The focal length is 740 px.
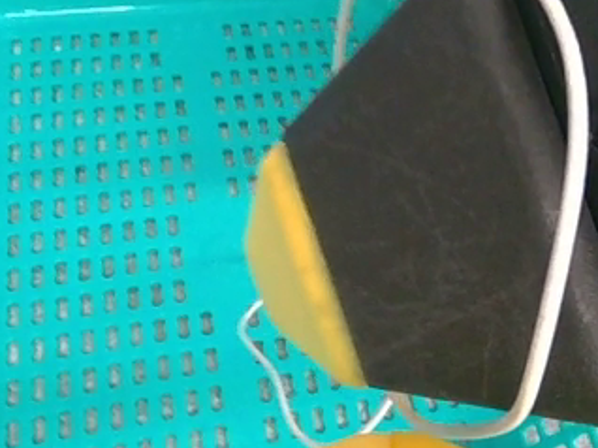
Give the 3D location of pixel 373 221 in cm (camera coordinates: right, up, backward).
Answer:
(1.0, 0.0, -9.7)

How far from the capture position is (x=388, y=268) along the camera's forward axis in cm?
9.7

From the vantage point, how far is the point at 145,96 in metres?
0.349

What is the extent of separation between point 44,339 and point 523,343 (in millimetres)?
241

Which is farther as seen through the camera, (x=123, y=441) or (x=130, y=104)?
(x=130, y=104)

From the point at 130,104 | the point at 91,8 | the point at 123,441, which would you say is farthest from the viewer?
the point at 91,8

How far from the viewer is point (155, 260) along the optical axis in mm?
313

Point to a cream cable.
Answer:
[580, 151]

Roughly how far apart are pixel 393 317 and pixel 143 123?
10.38 inches

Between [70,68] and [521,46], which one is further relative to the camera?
[70,68]

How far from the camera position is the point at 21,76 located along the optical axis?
35.0cm

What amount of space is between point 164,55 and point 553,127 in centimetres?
29.9

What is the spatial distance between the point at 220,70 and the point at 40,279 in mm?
127

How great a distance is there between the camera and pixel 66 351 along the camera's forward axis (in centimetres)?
29.4

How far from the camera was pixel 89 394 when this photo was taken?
28.4 cm

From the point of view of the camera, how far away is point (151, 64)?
1.178 feet

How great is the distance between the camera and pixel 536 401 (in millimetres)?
89

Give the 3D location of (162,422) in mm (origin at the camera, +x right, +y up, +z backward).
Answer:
(-49, -73, -279)
